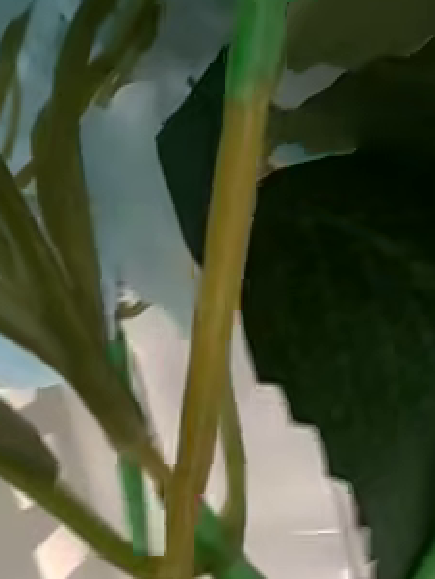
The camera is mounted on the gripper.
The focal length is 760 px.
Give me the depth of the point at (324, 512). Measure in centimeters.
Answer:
20.7 cm
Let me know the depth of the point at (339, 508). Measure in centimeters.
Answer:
20.6 cm
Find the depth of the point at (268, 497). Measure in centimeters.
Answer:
21.0 cm
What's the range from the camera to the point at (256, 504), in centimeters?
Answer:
21.1 cm
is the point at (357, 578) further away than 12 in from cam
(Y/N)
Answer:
N
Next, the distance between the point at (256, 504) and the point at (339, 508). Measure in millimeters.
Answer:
22 mm
